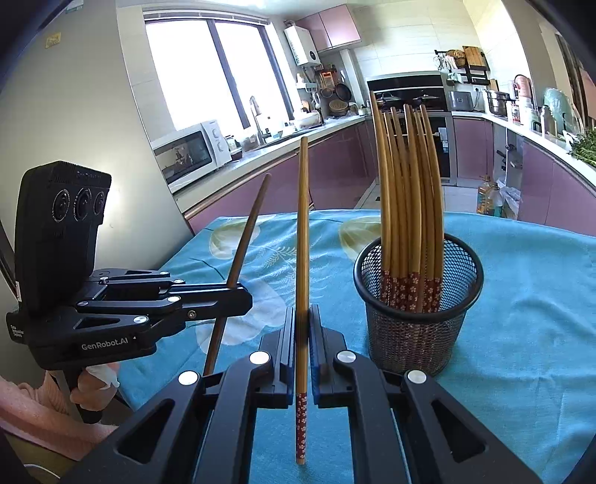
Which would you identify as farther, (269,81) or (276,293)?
(269,81)

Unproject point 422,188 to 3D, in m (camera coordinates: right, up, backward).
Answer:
(0.093, 0.053, -0.151)

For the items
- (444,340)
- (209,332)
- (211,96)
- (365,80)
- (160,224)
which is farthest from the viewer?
(365,80)

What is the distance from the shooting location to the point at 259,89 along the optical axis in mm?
1702

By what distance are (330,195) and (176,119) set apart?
1.18 meters

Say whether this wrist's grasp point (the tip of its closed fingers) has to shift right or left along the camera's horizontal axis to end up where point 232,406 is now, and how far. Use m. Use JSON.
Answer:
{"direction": "left", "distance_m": 0.021}

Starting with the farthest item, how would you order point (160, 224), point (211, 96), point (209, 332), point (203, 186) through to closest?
point (211, 96)
point (203, 186)
point (160, 224)
point (209, 332)

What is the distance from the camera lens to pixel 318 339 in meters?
0.09

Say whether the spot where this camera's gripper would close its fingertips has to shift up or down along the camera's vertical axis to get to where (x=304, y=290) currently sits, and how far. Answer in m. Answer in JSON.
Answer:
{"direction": "up", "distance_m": 0.020}

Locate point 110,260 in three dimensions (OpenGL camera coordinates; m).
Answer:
(-0.453, -0.007, -0.407)

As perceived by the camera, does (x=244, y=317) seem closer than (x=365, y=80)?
Yes

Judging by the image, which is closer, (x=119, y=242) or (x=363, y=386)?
(x=363, y=386)

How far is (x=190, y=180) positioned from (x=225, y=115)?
98.3 centimetres

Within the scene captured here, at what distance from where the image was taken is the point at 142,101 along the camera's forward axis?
802 millimetres

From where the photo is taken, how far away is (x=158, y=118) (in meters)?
0.92

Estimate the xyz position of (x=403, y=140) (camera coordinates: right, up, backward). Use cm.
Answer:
(8.4, 9.5, -15.4)

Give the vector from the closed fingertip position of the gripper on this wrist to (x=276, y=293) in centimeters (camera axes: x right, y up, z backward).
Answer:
(-3.2, -1.0, -16.6)

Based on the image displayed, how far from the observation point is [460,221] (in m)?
0.28

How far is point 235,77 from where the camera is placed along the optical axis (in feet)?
4.74

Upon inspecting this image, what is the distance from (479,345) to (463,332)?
0.076 ft

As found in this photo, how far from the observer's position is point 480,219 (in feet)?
0.86

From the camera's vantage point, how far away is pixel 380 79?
187.6 cm

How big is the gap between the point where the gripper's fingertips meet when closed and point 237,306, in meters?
0.04

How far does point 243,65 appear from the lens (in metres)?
1.48

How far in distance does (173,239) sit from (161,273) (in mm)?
467

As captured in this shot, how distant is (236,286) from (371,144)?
2406 millimetres

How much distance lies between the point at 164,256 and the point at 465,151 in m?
2.43
